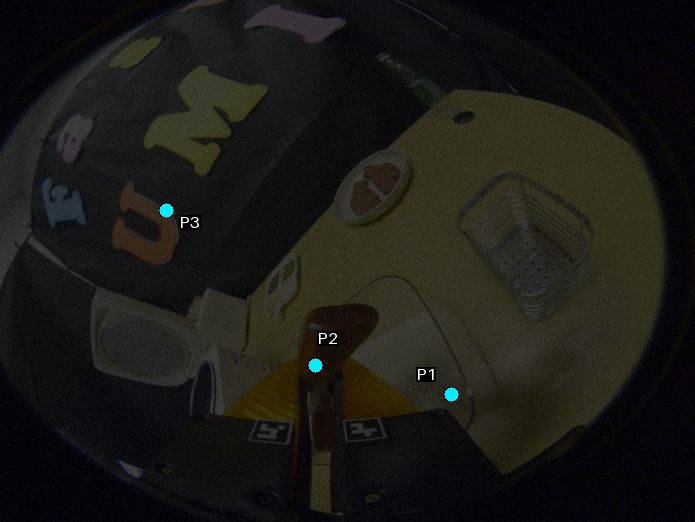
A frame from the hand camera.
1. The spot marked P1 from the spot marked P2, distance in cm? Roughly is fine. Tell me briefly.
Roughly 16 cm in a straight line.
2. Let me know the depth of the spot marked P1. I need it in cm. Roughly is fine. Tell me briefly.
It's roughly 17 cm from the lens.
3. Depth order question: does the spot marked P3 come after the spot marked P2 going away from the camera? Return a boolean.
true
